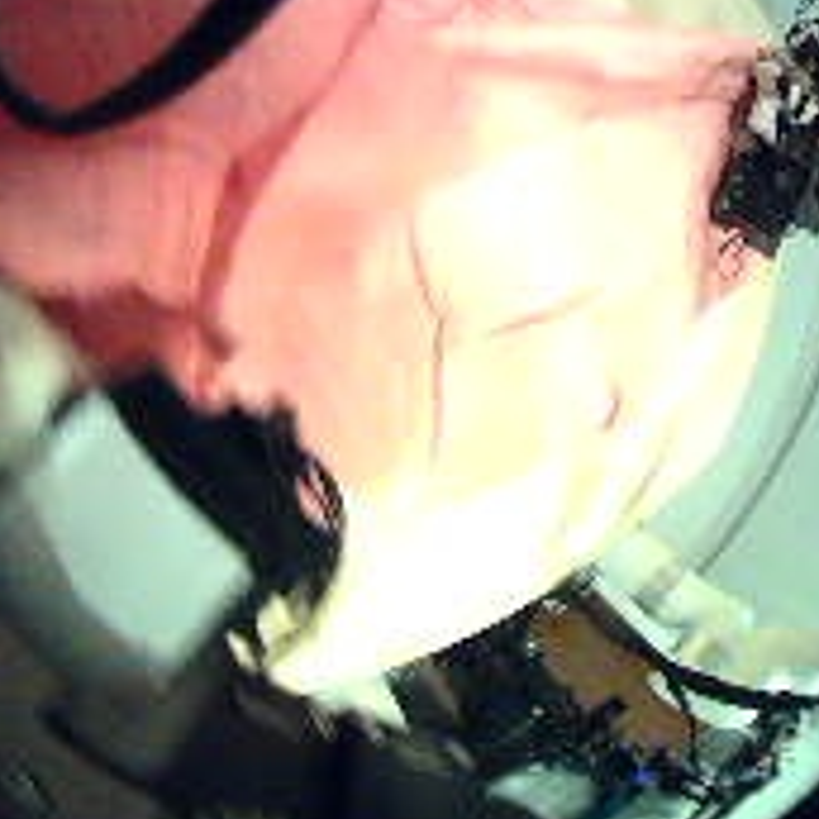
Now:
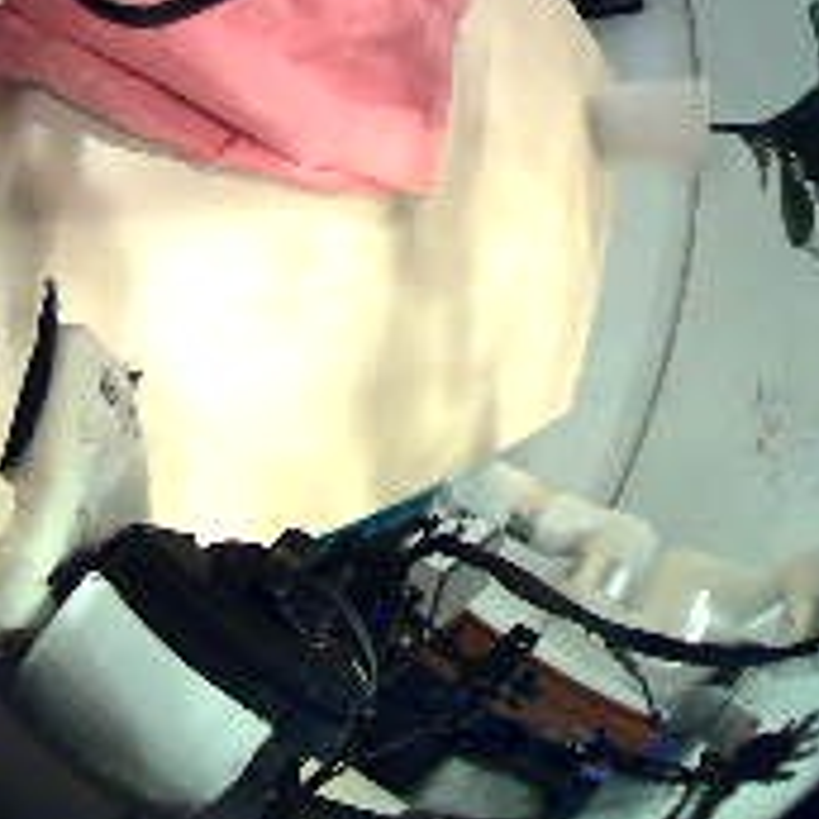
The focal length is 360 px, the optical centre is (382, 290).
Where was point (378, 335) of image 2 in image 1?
[532, 530]
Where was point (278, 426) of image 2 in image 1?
[434, 609]
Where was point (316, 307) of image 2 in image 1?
[470, 546]
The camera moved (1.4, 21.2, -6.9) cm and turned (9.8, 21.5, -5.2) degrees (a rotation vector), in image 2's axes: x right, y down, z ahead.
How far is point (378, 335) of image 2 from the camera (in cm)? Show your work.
Match in image 1: (532, 530)
Lens distortion: too large to triangulate
Depth by eye ≈ 31.0 cm
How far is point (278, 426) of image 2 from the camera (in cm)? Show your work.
Match in image 1: (434, 609)
Lens distortion: too large to triangulate
Depth by eye ≈ 26.0 cm
